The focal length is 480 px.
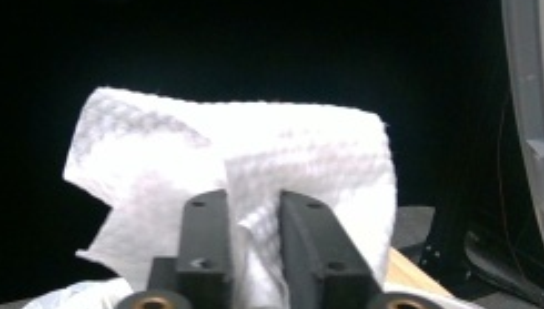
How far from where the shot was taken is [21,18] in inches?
33.09

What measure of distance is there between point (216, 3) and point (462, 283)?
1.319 meters

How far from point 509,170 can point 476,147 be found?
169mm

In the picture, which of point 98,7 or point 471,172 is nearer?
point 98,7

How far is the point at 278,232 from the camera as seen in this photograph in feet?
0.354

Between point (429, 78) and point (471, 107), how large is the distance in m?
0.200

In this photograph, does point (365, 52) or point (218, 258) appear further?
point (365, 52)

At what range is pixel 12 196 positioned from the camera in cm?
98.1

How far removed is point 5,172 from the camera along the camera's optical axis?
0.952 m

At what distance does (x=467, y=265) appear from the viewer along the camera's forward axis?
5.781 feet

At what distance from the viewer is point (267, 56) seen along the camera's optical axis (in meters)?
1.090

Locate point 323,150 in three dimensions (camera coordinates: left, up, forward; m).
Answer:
(-0.013, 0.001, 0.128)

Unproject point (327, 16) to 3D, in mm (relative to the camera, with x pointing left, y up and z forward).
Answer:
(-116, 299, 1111)

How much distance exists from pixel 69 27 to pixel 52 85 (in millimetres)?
119

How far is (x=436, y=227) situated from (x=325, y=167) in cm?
166.3

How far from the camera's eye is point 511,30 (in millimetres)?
189

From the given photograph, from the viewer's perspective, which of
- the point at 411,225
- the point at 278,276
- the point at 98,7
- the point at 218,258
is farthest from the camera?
the point at 411,225

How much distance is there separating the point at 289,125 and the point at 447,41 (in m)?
1.263

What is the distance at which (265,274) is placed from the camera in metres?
0.098

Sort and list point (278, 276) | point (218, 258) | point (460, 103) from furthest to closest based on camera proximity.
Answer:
point (460, 103), point (278, 276), point (218, 258)

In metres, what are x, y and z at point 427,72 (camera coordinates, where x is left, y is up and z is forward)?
(-0.385, 0.204, 1.306)

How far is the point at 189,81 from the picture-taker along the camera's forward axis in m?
1.036

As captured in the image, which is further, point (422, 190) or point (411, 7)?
point (422, 190)
